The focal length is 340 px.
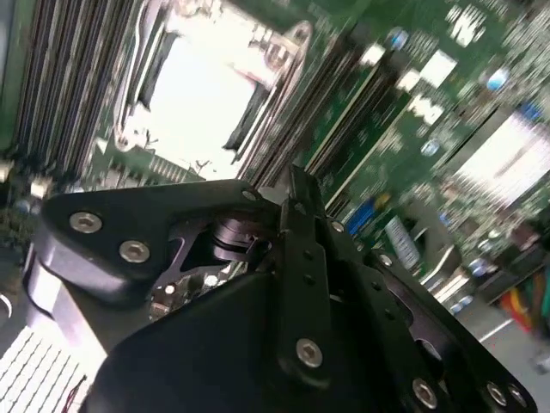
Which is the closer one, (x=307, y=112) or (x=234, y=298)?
(x=234, y=298)

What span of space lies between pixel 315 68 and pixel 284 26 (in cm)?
2.4

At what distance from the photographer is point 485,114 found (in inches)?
7.05

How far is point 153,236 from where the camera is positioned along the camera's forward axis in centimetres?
7.8

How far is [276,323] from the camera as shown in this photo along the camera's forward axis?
0.225 feet

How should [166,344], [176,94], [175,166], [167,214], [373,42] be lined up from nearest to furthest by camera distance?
[166,344]
[167,214]
[373,42]
[176,94]
[175,166]

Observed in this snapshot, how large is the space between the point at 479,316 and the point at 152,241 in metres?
0.25

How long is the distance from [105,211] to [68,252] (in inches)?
0.57

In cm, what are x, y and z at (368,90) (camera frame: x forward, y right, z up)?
(16.9, 4.7, 5.7)

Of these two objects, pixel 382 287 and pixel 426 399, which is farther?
pixel 382 287

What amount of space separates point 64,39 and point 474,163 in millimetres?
214

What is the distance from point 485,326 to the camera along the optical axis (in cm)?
23.7

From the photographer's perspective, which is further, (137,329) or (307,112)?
(307,112)

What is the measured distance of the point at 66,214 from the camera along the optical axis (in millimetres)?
71

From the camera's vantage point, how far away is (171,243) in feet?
0.31

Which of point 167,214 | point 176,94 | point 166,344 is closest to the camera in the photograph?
point 166,344

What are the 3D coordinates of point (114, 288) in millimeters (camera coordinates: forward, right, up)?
(66, -31, -16)

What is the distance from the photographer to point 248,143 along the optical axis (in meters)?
0.18

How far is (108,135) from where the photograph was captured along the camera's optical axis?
18.5 cm

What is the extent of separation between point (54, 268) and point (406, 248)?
0.470 ft

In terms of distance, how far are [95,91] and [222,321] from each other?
6.01 inches

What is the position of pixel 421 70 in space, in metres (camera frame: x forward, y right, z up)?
(0.167, 0.073, 0.067)

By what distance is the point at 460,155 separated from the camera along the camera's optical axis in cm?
18.6
